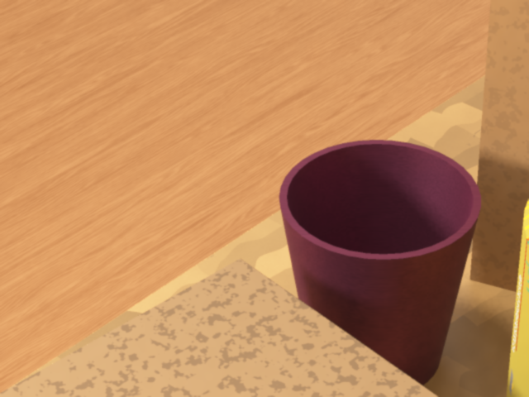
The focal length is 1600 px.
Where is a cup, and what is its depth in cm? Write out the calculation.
Position in the image: (382, 219)
Edges: (284, 229), (462, 276)
Apparent span = sqrt((462 - 284)^2 + (276 - 229)^2) = 184 px
Actual span: about 7.1 cm
Distance = focal length * actual span / apparent span = 1600 * 7.1 / 184 = 61.7 cm
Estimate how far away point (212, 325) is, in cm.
56.5
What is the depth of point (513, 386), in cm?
56.2
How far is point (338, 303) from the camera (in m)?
0.603
